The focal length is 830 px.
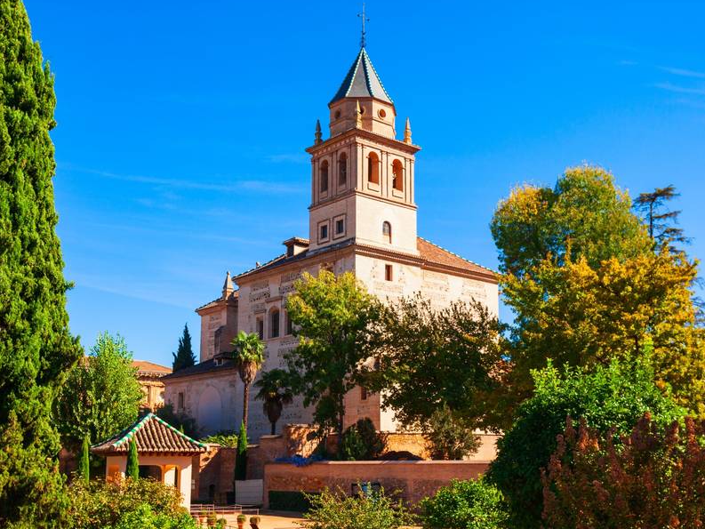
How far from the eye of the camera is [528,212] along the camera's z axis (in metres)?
40.5

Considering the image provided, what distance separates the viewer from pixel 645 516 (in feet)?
24.8

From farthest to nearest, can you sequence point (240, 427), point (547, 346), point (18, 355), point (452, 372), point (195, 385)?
1. point (195, 385)
2. point (240, 427)
3. point (452, 372)
4. point (547, 346)
5. point (18, 355)

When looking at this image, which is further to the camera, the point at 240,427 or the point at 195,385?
the point at 195,385

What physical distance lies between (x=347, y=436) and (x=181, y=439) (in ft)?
32.1

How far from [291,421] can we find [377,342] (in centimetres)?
996

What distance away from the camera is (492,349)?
106ft

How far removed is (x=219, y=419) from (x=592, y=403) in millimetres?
39469

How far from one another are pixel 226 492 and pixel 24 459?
27.9m

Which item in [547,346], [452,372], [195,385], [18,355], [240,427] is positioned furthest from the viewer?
[195,385]

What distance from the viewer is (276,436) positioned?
39.9m

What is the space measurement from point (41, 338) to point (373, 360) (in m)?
28.4

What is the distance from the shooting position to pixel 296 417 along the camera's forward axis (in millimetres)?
45195

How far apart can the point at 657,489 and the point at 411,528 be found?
18.4 metres

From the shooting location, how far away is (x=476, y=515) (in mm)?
18455

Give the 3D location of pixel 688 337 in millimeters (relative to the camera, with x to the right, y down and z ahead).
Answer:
(10721, 2325, 26313)

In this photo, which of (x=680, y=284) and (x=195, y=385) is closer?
(x=680, y=284)

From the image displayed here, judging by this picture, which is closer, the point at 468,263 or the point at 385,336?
the point at 385,336

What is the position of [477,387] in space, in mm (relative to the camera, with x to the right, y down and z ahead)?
(5088, 4976, 33655)

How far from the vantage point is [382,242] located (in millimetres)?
45874

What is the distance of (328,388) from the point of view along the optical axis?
4051cm

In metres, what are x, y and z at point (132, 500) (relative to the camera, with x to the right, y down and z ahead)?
(-4.79, 5.12, 18.20)

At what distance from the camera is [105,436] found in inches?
1591
